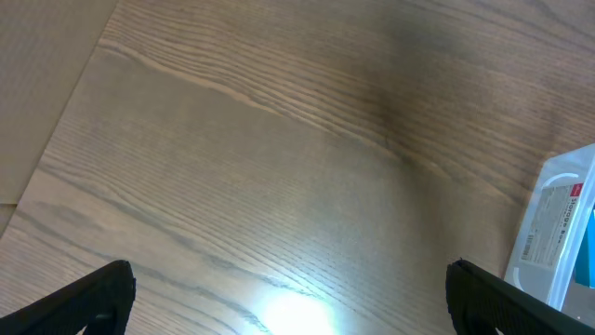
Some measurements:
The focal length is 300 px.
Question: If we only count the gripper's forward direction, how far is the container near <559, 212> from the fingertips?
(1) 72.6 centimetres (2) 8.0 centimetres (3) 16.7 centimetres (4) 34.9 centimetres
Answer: 3

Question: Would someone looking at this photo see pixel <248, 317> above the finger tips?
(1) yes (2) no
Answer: 2

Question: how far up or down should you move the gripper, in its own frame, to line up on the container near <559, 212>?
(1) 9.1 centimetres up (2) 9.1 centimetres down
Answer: 2

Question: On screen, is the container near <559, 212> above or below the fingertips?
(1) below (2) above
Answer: 2

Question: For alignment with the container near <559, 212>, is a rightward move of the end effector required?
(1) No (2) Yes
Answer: 2

